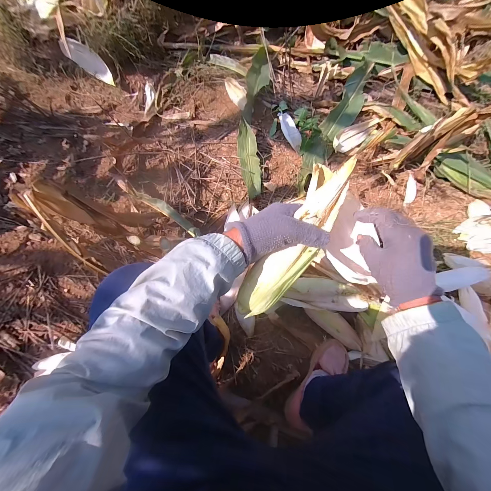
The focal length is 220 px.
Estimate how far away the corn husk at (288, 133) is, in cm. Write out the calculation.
Endpoints: (278, 112), (299, 152)
Real size ~ 17.0 cm
Size in pixels = sqrt((299 - 278)**2 + (152 - 112)**2) = 45 px
Distance from the camera = focal length * real size / size in pixels = 220 * 17.0 / 45 = 83.1 cm
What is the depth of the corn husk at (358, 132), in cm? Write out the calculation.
Endpoints: (332, 146), (383, 119)
Real size ~ 21.9 cm
Size in pixels = sqrt((383 - 332)**2 + (146 - 119)**2) = 58 px
Distance from the camera = focal length * real size / size in pixels = 220 * 21.9 / 58 = 83.1 cm
